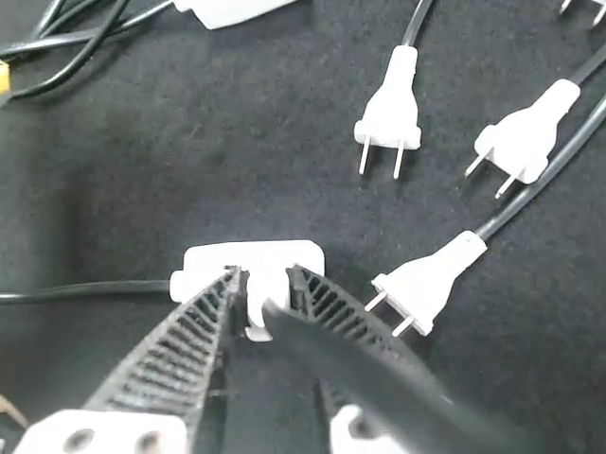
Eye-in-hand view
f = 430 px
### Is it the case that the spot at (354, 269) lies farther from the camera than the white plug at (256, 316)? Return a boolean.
True

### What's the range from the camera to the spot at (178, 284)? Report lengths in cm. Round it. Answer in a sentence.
Along the camera's viewing axis, the spot at (178, 284) is 13 cm out.

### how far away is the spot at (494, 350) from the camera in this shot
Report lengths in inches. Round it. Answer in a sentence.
The range from the camera to the spot at (494, 350) is 6 in.

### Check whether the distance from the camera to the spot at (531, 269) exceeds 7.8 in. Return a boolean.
False

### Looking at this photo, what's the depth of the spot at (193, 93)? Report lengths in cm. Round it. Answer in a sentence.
In this image, the depth of the spot at (193, 93) is roughly 19 cm.

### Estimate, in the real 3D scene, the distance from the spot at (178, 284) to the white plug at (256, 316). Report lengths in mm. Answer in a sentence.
Measured in 3D, the distance from the spot at (178, 284) to the white plug at (256, 316) is 31 mm.

